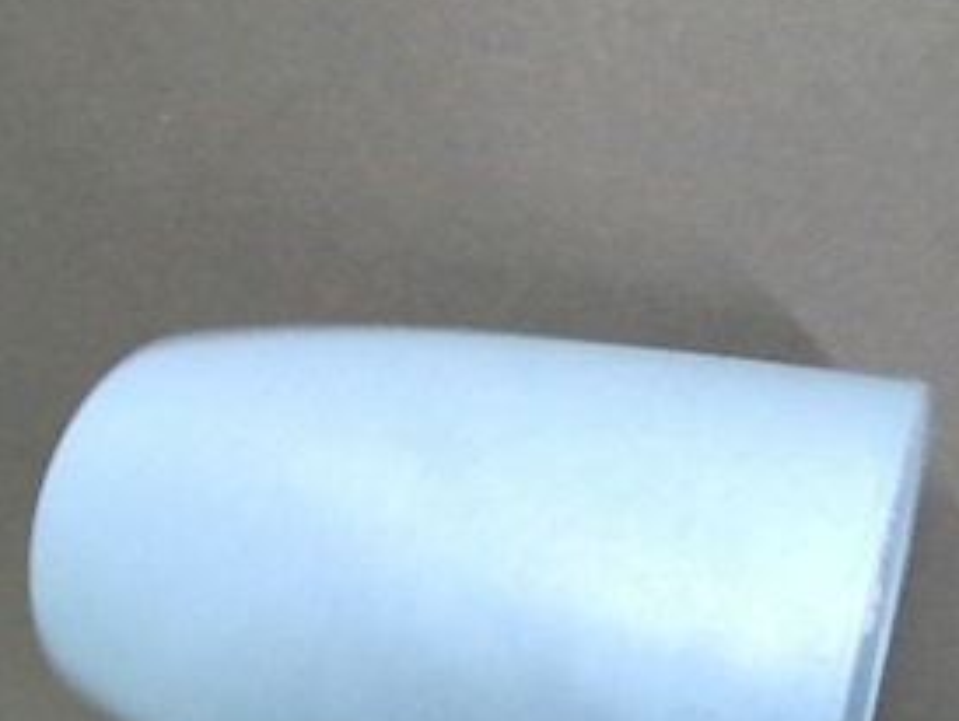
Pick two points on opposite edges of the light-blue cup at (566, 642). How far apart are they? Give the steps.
True size ≈ 12.1 cm
Edge pixels: (32, 532), (872, 705)
Apparent size = √((872 − 32)² + (705 − 532)²) = 858 px
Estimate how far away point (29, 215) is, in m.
0.230
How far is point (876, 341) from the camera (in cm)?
20.2
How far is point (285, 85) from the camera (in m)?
0.219
